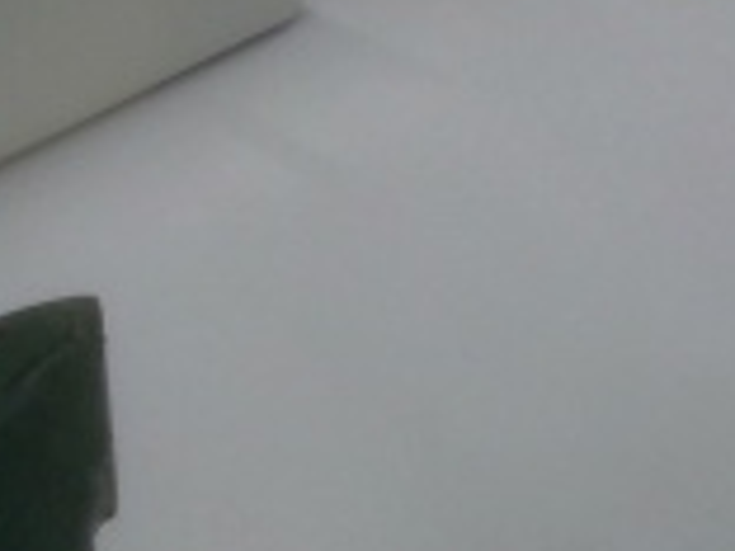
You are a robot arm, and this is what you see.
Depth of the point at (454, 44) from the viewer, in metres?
That's 0.418 m.
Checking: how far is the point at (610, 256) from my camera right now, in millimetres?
I'd say 314 mm.
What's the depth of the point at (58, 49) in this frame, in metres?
Around 0.381 m.
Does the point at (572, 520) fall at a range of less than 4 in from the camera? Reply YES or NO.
NO.
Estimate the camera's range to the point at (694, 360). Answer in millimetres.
Maybe 279 mm.
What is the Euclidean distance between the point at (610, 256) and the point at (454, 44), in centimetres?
Around 14.2 cm, point to point.
